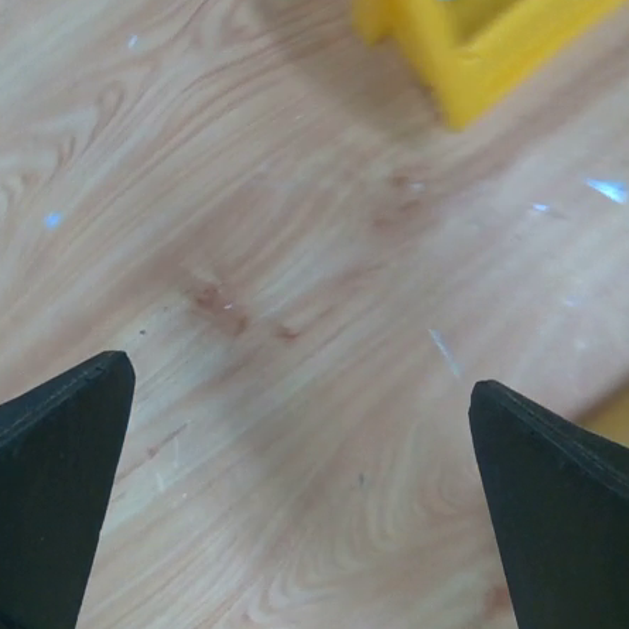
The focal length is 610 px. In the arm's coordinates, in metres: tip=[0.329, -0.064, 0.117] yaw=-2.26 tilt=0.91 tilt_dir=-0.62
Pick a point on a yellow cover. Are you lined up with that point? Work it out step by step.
Yellow cover: at (477, 38)
Going straight down, the gripper lands at: (316, 365)
Offset right in the image ≈ 0.055 m
Offset up in the image ≈ 0.114 m
Image right, in the arm's axes = (cos(yaw), sin(yaw)) = (cos(-2.26), sin(-2.26)) = (-0.636, -0.772)
Image up, in the arm's axes = (-sin(yaw), cos(yaw)) = (0.772, -0.636)
Move = offset right · image right + offset up · image up = 0.055 · (-0.636, -0.772) + 0.114 · (0.772, -0.636) = (0.053, -0.115) m
Goal = tip + move = (0.329, -0.064) + (0.053, -0.115) = (0.382, -0.179) m
Length of the move = √(0.053² + (-0.115)²) = 0.127 m
Lined up (within 0.02 m)? 0.127 ≥ 0.02, so no
